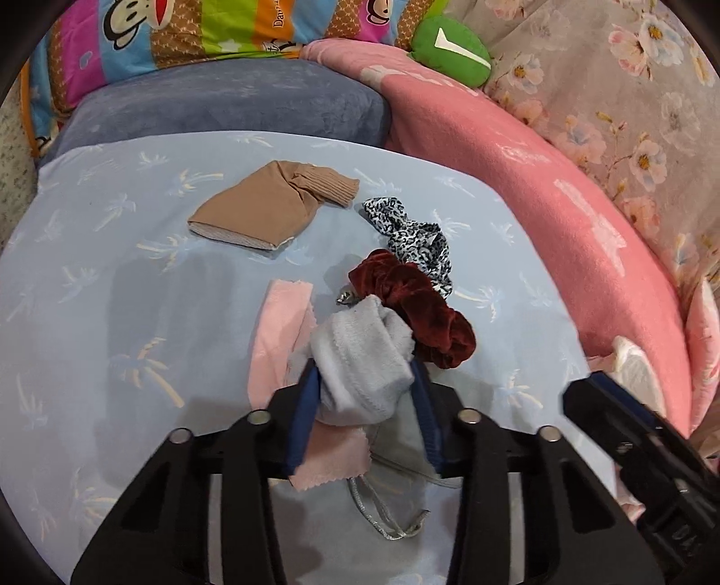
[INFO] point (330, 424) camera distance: 11.5 centimeters
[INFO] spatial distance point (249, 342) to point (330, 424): 6.6 centimeters
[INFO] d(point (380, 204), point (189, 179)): 17.8 centimeters
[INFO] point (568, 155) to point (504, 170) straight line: 70.0 centimeters
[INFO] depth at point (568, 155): 73.2 centimeters
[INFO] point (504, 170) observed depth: 39.1 centimeters
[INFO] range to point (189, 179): 19.9 centimeters
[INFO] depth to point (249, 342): 14.4 centimeters
